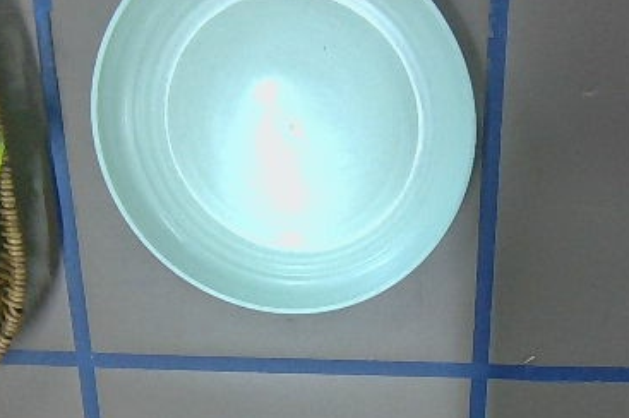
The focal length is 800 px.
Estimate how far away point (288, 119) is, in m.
0.429
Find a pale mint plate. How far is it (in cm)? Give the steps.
Pixel: (285, 120)
Edge pixels: (108, 30), (460, 205)
Apparent size = √((460 − 108)² + (205 − 30)²) = 393 px
Actual size ≈ 19.6 cm
Depth = focal length × actual size / apparent size = 800 × 19.6 / 393 = 39.9 cm
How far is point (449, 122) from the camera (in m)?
0.417
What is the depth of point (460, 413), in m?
0.494
